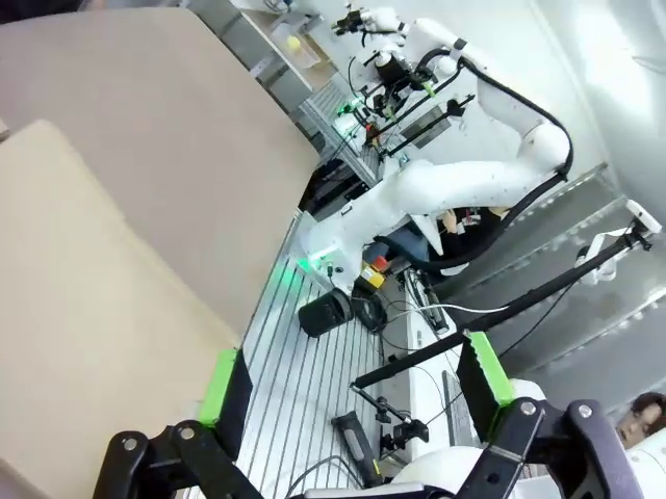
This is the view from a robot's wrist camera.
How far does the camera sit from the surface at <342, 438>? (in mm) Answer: The depth is 735 millimeters.
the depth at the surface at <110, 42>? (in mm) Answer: The camera is 511 millimeters from the surface at <110, 42>.
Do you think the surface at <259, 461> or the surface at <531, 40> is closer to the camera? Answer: Looks like the surface at <259, 461>.
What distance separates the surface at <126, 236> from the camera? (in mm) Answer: Roughly 397 millimeters.
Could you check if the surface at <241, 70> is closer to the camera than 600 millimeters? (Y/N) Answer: N
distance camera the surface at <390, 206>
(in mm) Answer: It's about 891 millimeters away.
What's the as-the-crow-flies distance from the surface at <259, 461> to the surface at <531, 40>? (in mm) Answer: About 3269 millimeters.
